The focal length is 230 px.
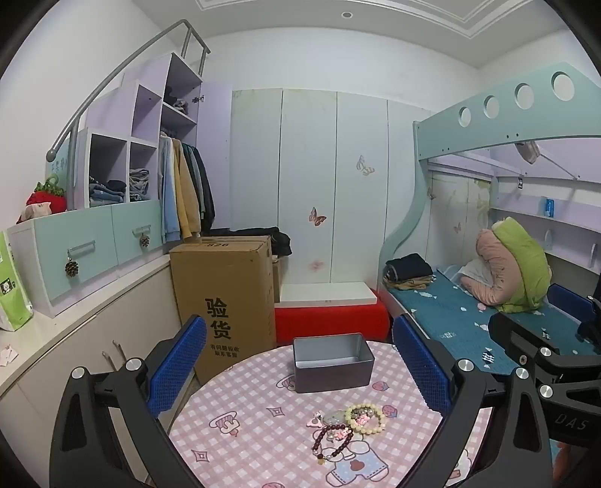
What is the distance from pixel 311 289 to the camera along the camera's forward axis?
5.449 feet

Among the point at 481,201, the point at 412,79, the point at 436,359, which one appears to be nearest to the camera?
the point at 436,359

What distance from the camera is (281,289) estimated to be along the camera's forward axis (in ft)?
5.473

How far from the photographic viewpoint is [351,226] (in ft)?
5.589

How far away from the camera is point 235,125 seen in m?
1.491

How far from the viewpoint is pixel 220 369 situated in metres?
1.106

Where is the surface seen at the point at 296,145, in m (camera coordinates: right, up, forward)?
(-0.037, 0.767, 1.550)

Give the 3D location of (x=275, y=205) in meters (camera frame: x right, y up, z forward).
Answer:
(-0.189, 0.331, 1.651)

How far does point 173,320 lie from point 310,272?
107.3cm

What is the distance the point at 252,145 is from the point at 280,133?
21.7 cm

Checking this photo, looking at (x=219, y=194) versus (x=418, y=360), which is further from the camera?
(x=219, y=194)

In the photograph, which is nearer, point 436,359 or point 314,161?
point 436,359

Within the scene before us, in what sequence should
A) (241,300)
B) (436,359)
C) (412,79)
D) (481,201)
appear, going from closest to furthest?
(436,359) < (241,300) < (412,79) < (481,201)

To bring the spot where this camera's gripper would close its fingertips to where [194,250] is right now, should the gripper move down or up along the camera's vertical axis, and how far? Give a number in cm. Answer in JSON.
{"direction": "up", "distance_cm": 4.0}

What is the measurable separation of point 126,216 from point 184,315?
0.564 m

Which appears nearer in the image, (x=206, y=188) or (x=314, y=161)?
(x=206, y=188)

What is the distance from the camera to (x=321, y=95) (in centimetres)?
145.9

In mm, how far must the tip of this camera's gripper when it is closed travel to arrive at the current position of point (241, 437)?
308

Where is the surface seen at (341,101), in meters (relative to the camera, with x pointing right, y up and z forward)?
(0.296, 1.134, 1.473)

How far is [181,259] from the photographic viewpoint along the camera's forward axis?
959mm

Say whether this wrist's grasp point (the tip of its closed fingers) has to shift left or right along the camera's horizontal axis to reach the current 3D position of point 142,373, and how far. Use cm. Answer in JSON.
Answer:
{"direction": "left", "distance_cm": 5.5}

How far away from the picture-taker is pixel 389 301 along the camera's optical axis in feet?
5.069

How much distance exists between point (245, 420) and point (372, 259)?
161.4cm

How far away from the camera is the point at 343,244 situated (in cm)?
173.4

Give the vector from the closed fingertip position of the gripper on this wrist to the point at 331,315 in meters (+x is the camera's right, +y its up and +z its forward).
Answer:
(0.187, -0.377, 1.322)

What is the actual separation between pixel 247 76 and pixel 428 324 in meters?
2.093

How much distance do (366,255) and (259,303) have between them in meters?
1.032
